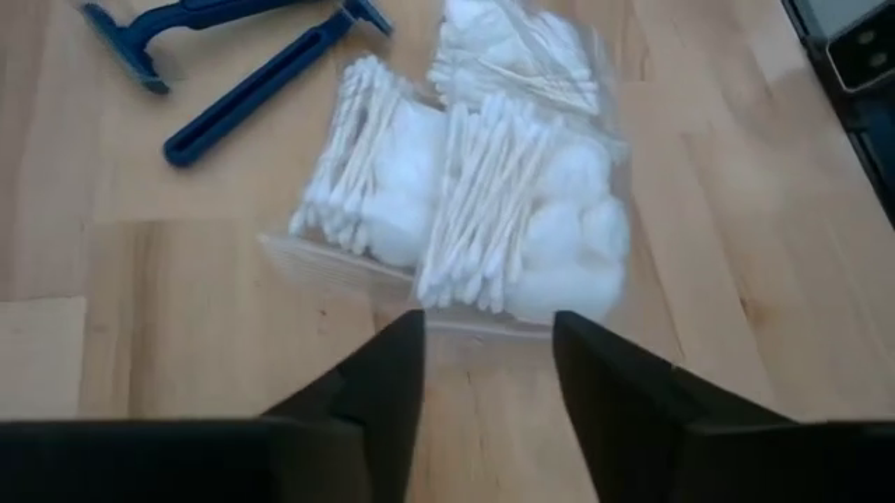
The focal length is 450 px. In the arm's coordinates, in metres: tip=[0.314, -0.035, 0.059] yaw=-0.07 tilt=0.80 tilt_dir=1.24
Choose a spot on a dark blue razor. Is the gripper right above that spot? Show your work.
Dark blue razor: pixel (241, 102)
Where the gripper would land: (433, 379)
Offset right in the picture ≈ -0.083 m
Offset up in the picture ≈ 0.101 m
Picture right, in the arm's axes = (cos(yaw), sin(yaw)) = (cos(-0.07), sin(-0.07)) = (0.998, -0.070)
Picture up, in the arm's axes = (-sin(yaw), cos(yaw)) = (0.070, 0.998)
Move = offset right · picture right + offset up · picture up = -0.083 · (0.998, -0.070) + 0.101 · (0.070, 0.998) = (-0.076, 0.107) m
Target = tip + move = (0.314, -0.035) + (-0.076, 0.107) = (0.238, 0.072) m
Distance to move = √((-0.076)² + 0.107²) = 0.131 m
Lined up (within 0.02 m)? 0.131 ≥ 0.02, so no
